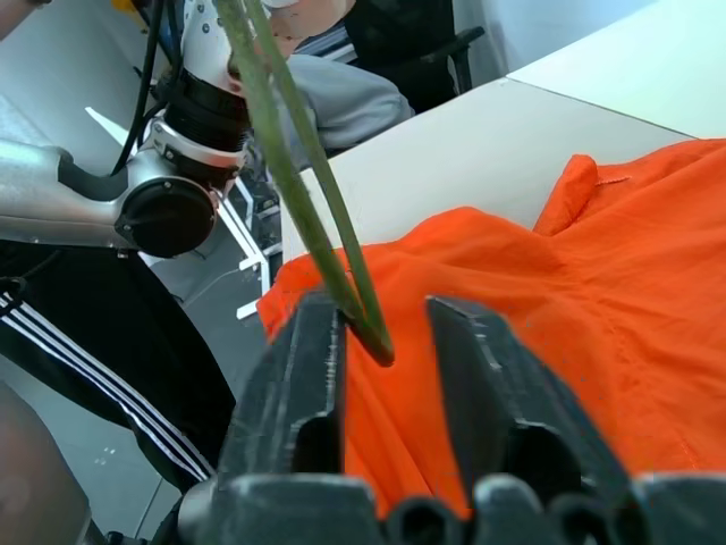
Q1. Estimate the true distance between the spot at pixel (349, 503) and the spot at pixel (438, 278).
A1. around 27.3cm

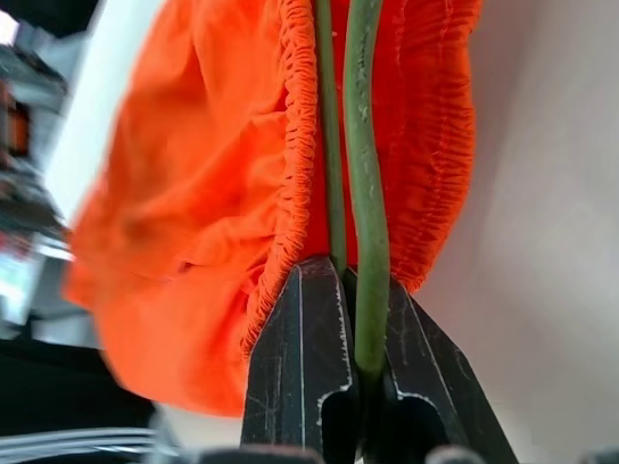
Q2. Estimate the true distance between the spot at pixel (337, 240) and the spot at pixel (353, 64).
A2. around 3.4cm

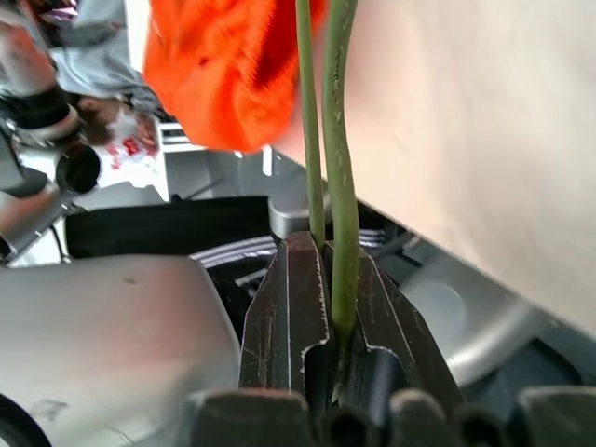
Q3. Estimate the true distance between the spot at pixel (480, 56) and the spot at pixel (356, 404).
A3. around 10.3cm

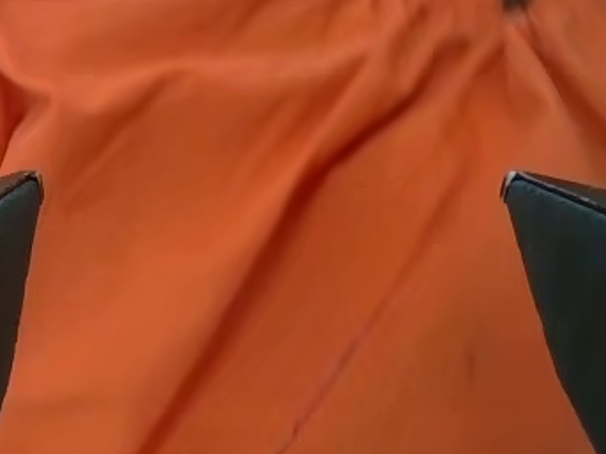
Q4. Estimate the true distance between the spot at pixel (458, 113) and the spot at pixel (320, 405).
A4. around 8.4cm

